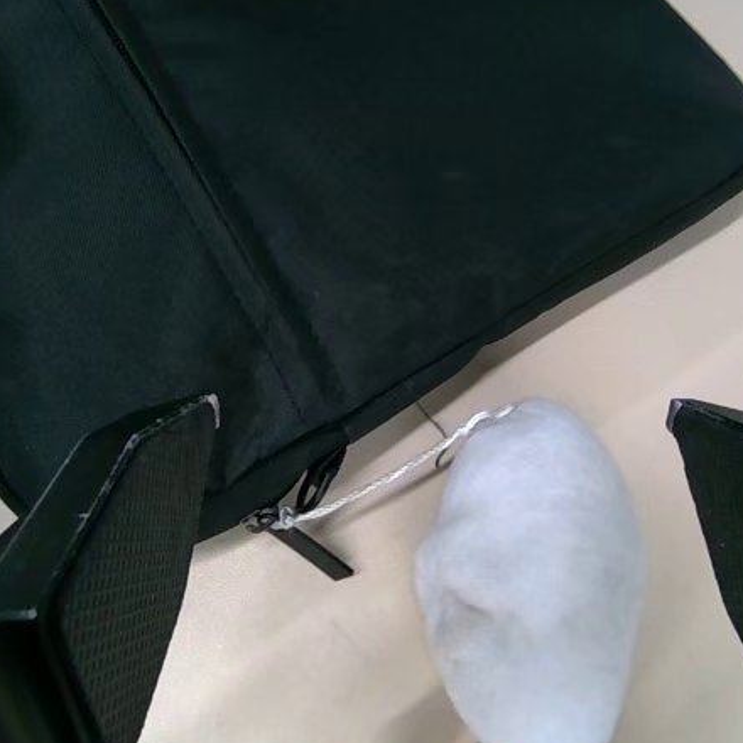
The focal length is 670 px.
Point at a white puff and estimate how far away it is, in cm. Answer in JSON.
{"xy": [532, 583], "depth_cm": 15.5}
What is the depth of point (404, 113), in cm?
21.3
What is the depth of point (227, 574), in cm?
18.5
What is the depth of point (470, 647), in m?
0.16
